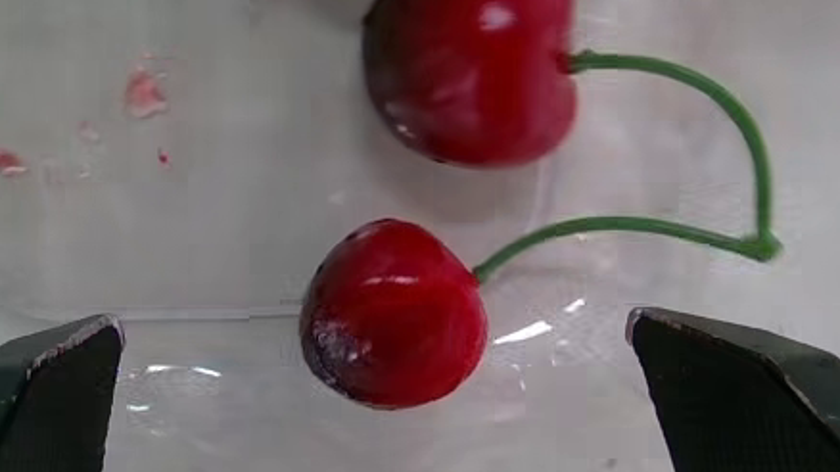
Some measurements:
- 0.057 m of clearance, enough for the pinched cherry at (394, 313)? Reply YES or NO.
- YES
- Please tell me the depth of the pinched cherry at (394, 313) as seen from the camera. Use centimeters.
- 10.3 cm
